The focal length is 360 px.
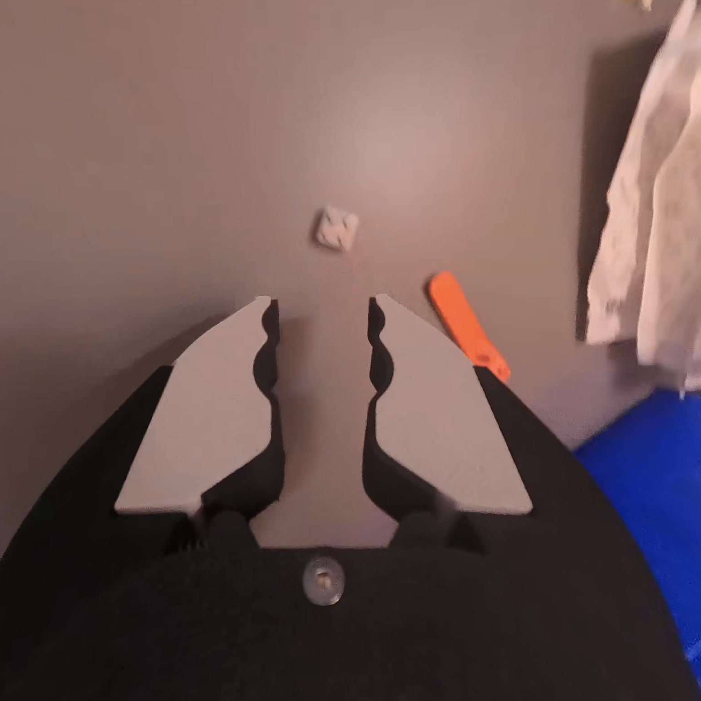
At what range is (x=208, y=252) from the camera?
0.528 ft

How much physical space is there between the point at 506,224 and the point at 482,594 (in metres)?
0.192

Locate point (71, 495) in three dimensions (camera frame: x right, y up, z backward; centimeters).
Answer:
(-4.9, -2.5, -6.2)

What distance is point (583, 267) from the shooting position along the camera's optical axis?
22.2 centimetres

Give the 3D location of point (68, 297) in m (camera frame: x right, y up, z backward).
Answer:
(-0.124, 0.024, -0.149)

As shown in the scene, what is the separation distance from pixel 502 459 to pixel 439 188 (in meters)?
0.153

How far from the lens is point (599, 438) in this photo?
0.259 metres

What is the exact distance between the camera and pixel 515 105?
0.604 ft

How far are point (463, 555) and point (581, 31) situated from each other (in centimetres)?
25.3

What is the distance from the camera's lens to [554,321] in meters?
0.227

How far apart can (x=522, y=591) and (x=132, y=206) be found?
0.582 feet

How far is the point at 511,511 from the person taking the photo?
6.6cm

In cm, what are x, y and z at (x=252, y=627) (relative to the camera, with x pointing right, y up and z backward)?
(-1.2, -3.4, -4.7)

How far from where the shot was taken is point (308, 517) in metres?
0.214

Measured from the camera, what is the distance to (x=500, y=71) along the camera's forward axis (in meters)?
0.177

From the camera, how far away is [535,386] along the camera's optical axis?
236 mm

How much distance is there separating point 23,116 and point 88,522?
0.163m
